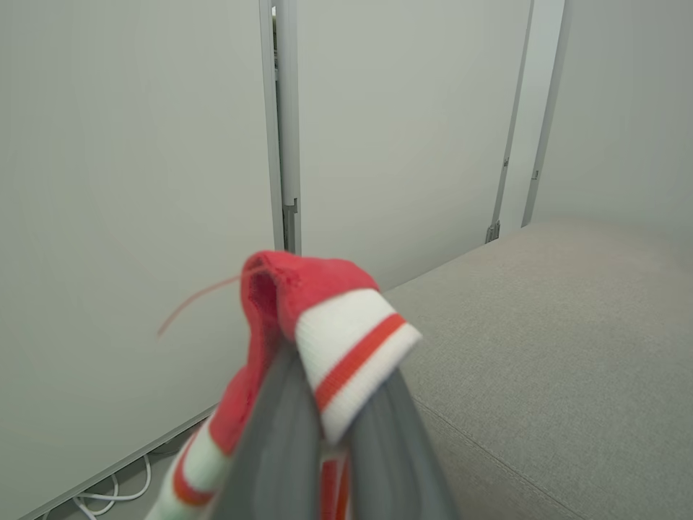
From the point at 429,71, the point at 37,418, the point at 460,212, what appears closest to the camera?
the point at 37,418

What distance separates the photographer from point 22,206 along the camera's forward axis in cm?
44.3

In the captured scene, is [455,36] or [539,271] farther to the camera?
[455,36]

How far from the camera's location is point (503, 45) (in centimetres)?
114.4

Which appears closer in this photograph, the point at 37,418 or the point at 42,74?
the point at 42,74

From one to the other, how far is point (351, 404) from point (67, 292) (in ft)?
2.01

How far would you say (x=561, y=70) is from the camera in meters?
1.22

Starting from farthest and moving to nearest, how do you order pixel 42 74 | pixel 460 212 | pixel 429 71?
pixel 460 212
pixel 429 71
pixel 42 74

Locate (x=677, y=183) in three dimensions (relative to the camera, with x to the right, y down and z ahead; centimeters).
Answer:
(102.9, -23.6, 106.0)

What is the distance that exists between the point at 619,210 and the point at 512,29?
2.383 ft

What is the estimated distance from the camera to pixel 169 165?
562 mm

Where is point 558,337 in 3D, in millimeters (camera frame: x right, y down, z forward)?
(318, 117, 530)

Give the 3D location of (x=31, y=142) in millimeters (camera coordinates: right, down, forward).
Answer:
(-408, -152, 430)

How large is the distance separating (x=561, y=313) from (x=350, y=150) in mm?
550

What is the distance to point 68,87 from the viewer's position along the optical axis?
0.44m

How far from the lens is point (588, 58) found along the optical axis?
1.15 metres

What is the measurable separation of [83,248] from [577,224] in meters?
1.27

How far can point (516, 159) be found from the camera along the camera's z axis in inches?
56.10

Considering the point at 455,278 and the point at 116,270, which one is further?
the point at 455,278

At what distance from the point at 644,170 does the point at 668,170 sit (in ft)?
0.21

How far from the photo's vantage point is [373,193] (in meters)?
0.94

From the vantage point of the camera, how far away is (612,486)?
13.52 inches

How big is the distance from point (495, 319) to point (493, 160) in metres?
0.98
